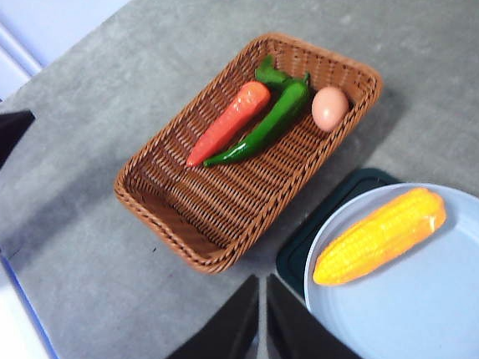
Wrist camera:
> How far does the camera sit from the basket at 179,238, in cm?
Approx. 37.8 cm.
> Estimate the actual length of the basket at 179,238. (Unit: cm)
Approx. 28.7 cm.
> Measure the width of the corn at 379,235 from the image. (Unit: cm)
Approx. 4.5 cm.
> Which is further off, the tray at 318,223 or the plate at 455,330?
The tray.
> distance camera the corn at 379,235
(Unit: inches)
Approx. 13.2 in.
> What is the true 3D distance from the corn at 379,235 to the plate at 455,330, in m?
Approx. 0.101 m.
